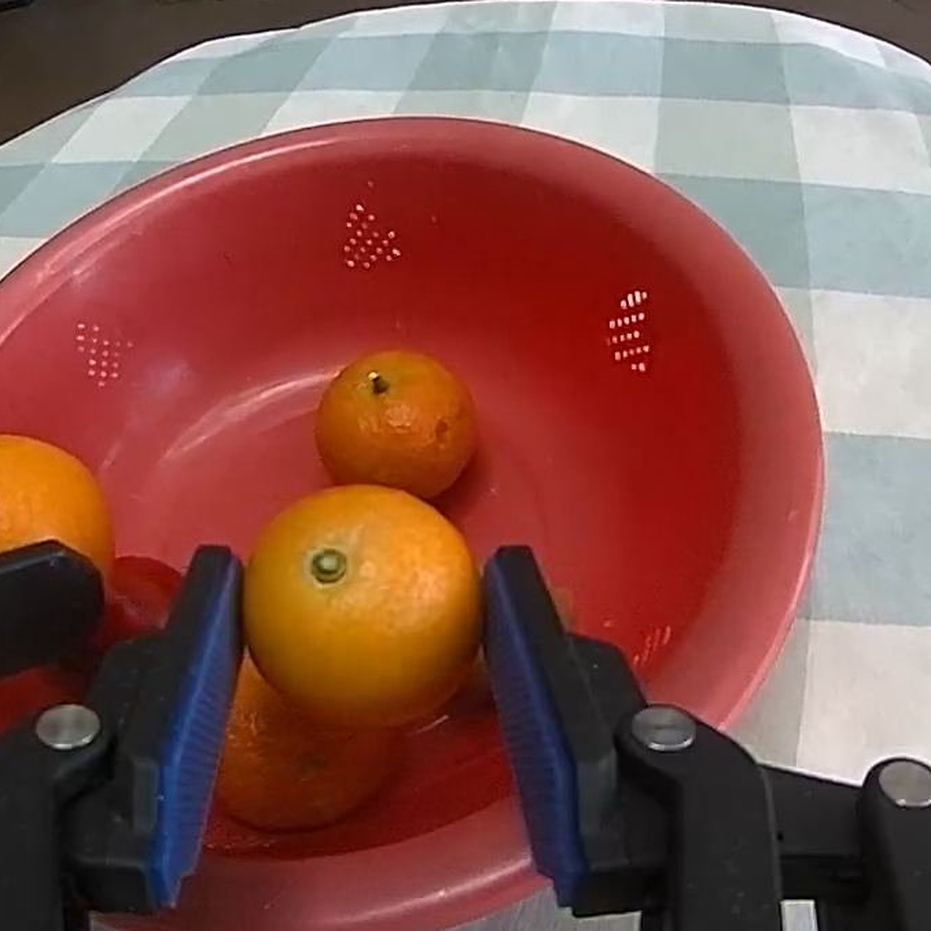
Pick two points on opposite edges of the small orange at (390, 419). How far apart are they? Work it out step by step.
Physical span: about 3.7 cm
Edges: (317, 407), (478, 435)
Span in the image = sqrt((478 - 317)^2 + (435 - 407)^2) = 163 px
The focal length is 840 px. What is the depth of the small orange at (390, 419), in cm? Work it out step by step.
Depth = focal length * physical span / span in the image = 840 * 3.7 / 163 = 19.1 cm
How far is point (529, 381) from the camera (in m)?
0.210
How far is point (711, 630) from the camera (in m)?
0.110
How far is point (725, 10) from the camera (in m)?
0.349
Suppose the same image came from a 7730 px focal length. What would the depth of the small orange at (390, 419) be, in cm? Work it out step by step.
Depth = focal length * physical span / span in the image = 7730 * 3.7 / 163 = 175.5 cm
